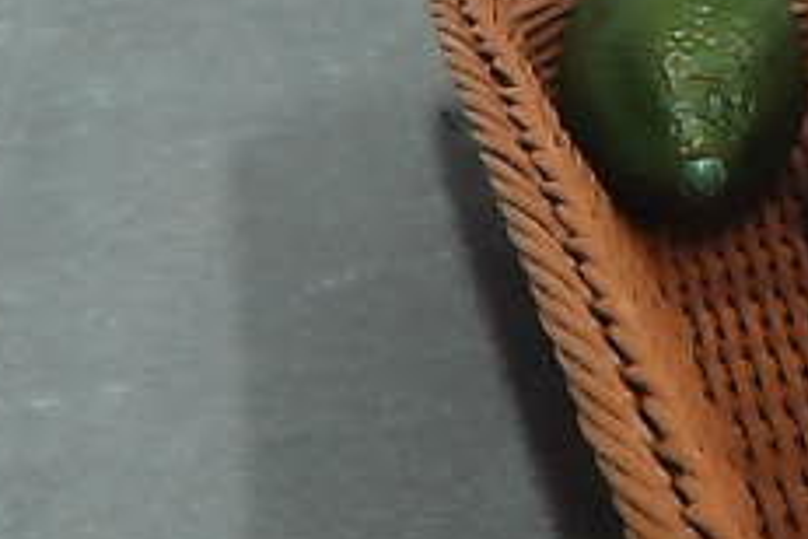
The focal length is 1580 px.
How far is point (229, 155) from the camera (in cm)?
47.0
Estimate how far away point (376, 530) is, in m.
0.319
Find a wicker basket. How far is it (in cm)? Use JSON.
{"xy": [767, 390], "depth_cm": 32.4}
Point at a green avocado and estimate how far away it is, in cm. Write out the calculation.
Pixel: (680, 85)
Edges: (557, 77), (806, 77)
Size in the image = 806 - 557 = 249 px
Real size ≈ 5.5 cm
Distance from the camera = focal length * real size / size in the image = 1580 * 5.5 / 249 = 34.9 cm
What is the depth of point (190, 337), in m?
0.388
